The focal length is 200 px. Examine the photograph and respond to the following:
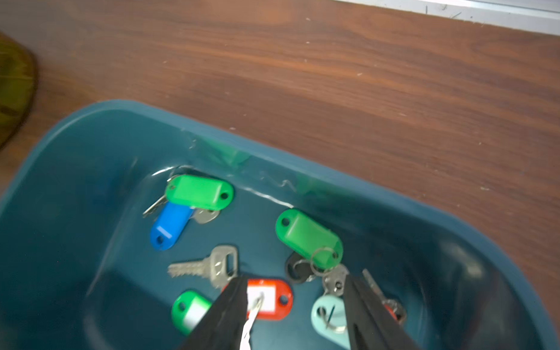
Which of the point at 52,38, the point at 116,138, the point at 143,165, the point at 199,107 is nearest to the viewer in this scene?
the point at 116,138

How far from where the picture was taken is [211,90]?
194 mm

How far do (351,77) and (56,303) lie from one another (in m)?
0.265

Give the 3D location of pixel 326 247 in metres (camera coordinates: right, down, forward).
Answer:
(0.032, 0.045, 0.135)

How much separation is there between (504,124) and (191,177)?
0.242 meters

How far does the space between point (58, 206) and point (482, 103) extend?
0.305 metres

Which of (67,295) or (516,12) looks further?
(516,12)

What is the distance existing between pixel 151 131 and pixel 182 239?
0.258 ft

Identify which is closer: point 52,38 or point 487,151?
point 487,151

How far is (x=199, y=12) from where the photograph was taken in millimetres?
222

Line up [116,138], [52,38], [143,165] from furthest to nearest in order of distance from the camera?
[52,38]
[143,165]
[116,138]

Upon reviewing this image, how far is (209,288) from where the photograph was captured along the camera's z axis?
0.487 feet

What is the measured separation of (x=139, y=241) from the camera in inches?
6.44

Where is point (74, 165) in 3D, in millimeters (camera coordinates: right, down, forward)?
(-125, -6, 126)

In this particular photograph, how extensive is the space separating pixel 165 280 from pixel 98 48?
0.246 m

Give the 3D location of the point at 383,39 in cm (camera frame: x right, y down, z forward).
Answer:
(9.5, -11.7, 18.3)

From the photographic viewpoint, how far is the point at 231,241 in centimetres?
15.3

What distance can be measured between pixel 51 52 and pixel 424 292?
16.39 inches

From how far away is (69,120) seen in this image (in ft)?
0.373

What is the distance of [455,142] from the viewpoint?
0.150 metres

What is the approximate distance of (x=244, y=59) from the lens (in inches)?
7.83

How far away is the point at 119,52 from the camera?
0.223 meters

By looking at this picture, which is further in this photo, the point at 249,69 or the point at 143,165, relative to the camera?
the point at 249,69
